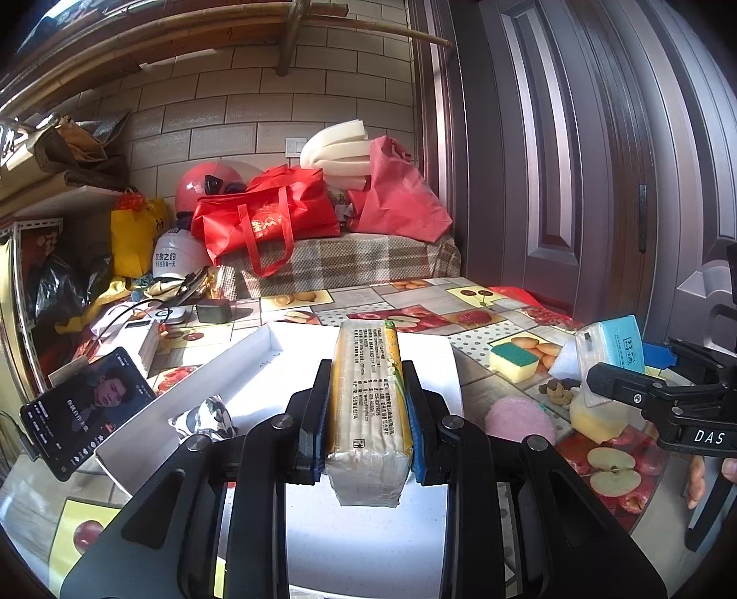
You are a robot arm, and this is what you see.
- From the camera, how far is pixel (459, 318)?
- 51.5 centimetres
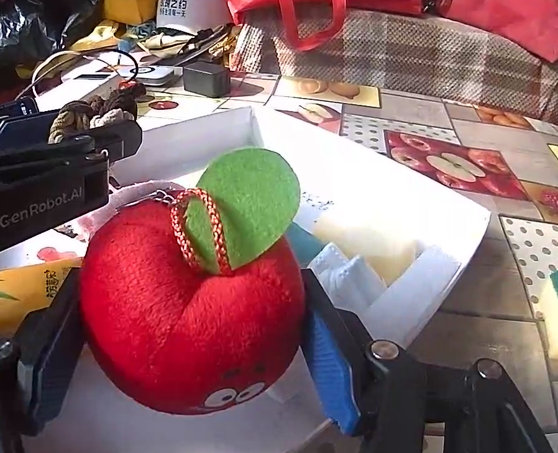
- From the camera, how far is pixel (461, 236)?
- 24.9 centimetres
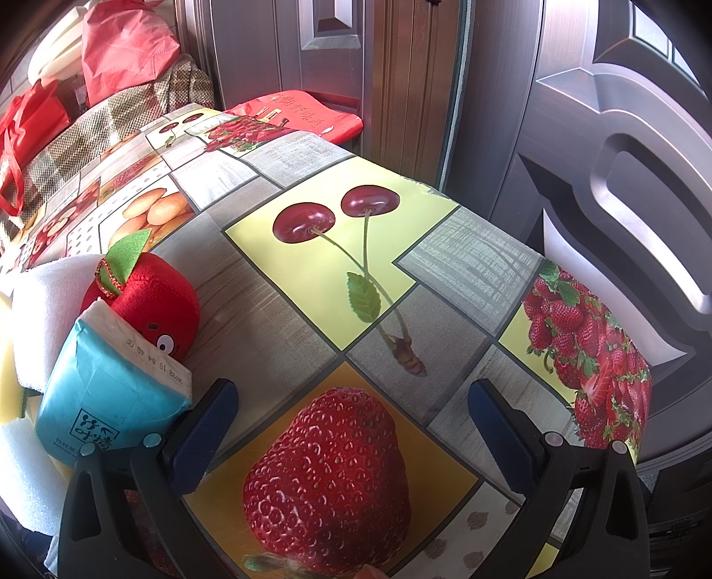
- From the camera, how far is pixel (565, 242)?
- 32.4 centimetres
